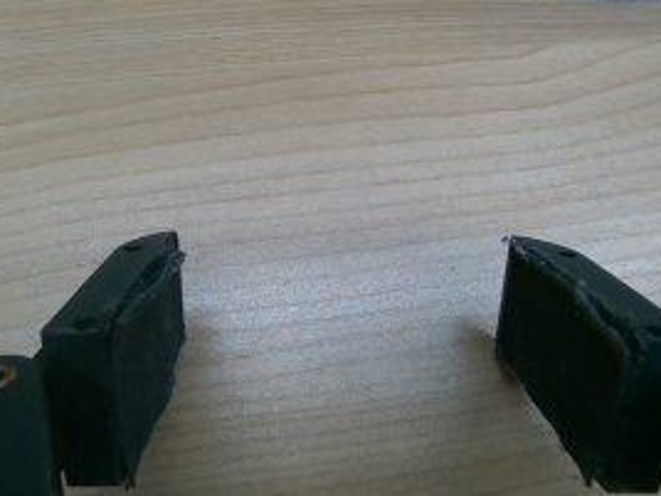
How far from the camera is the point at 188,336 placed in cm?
10.6

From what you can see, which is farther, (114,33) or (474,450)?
(114,33)

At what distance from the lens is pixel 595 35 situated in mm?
158

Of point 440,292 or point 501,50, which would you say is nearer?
point 440,292

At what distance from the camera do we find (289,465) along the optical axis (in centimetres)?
9.6

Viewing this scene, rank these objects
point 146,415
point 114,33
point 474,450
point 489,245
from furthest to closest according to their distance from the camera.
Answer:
point 114,33
point 489,245
point 474,450
point 146,415

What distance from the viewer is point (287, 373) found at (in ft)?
0.341

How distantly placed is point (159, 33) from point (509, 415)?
13.2 centimetres

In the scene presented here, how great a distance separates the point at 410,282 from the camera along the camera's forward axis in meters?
0.115

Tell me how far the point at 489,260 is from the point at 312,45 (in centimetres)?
7.8

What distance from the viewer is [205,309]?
10.9cm

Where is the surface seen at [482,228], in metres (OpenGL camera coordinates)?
(0.034, 0.004, -0.123)

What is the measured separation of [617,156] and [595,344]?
0.083m

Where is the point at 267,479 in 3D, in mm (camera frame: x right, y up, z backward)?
(-11, -41, -94)

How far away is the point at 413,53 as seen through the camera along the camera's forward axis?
15.1 cm

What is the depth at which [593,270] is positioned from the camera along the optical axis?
81mm

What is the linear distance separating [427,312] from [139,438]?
6.3 centimetres

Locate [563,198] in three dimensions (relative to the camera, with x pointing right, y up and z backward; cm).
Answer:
(5.4, 1.2, -12.9)

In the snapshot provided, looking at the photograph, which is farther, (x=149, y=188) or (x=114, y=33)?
(x=114, y=33)

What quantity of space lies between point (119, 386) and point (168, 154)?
0.250 ft

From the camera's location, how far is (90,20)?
14.9 cm

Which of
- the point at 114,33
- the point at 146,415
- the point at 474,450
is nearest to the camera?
the point at 146,415

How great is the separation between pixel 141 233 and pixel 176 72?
0.050 meters
